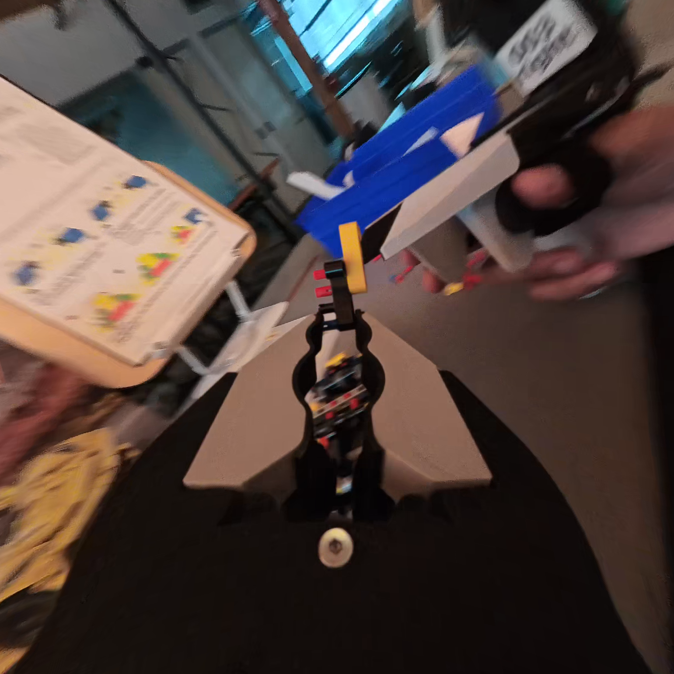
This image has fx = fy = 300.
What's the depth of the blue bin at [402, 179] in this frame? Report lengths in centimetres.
roughly 39 cm
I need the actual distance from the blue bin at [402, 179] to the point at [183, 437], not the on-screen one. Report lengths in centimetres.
roughly 41 cm
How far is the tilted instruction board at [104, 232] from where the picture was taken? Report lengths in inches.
roughly 18 in
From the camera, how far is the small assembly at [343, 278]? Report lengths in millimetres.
roughly 130 mm
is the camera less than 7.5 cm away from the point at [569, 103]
no
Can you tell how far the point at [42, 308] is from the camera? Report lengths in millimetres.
roughly 394 mm
